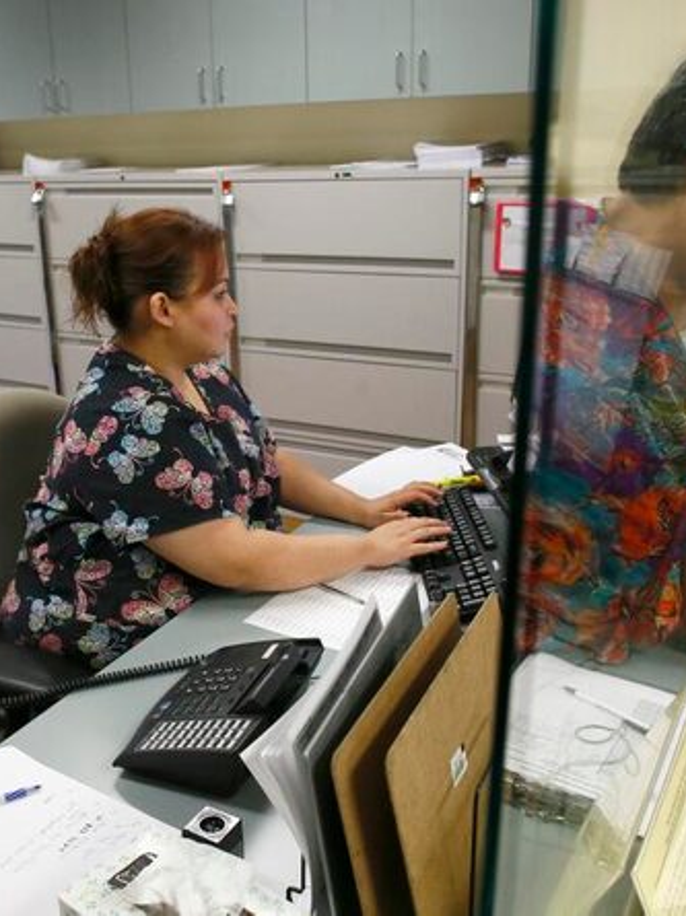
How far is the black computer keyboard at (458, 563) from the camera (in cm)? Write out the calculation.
Edge pixels: (468, 486), (464, 621)
Actual size ≈ 22.6 cm
Size in pixels = √((468 − 464)² + (621 − 486)²) = 135 px
Focal length ≈ 960 px
Distance from the camera = focal length × actual size / size in pixels = 960 × 22.6 / 135 = 160.7 cm
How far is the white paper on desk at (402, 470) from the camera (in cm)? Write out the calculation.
Edge pixels: (337, 482), (467, 450)
Actual size ≈ 29.2 cm
Size in pixels = √((467 − 337)² + (482 − 450)²) = 134 px
Distance from the camera = focal length × actual size / size in pixels = 960 × 29.2 / 134 = 209.2 cm
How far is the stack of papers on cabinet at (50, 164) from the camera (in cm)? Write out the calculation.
Edge pixels: (21, 162), (85, 168)
Actual size ≈ 29.4 cm
Size in pixels = √((85 − 21)² + (168 − 162)²) = 64 px
Distance from the camera = focal length × actual size / size in pixels = 960 × 29.4 / 64 = 441.0 cm
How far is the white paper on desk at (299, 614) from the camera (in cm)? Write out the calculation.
Edge pixels: (244, 621), (368, 606)
Actual size ≈ 19.5 cm
Size in pixels = √((368 − 244)² + (621 − 606)²) = 125 px
Distance from the camera = focal length × actual size / size in pixels = 960 × 19.5 / 125 = 149.8 cm
